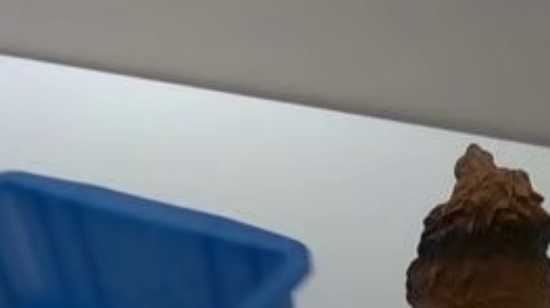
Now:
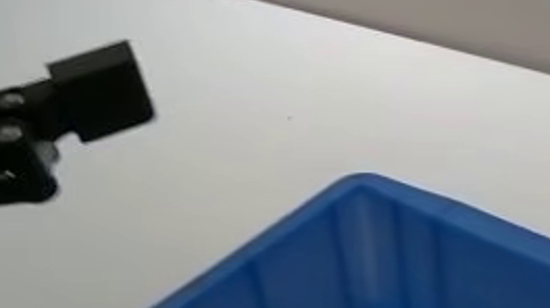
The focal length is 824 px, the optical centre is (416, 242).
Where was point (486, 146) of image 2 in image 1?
[155, 154]
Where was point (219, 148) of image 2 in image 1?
out of view
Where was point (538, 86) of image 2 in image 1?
[206, 99]
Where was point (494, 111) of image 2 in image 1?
[164, 123]
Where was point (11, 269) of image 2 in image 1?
out of view
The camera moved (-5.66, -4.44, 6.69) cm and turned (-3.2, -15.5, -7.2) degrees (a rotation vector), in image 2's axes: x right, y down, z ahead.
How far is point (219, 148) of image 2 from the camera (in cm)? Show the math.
Same point in image 1: out of view, so can't triangulate
Depth by eye ≈ 53.4 cm
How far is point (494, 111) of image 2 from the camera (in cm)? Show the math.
Same point in image 1: (164, 123)
Lens distortion: small
With the camera's turn undone = (164, 123) rotated by (3.2, 15.5, 7.2) degrees = (411, 65)
Parallax in x = 411 - 494 = -83 px
Pixels from centre = 411 - 416 = -5 px
Depth = (focal length × move right - pixels from centre × move ahead) / parallax = (824 × (-5.66) - (-5) × 6.69) / (-83) = (-4663.84 - (-33.45)) / (-83) = -4630.39 / (-83) = 55.8 cm
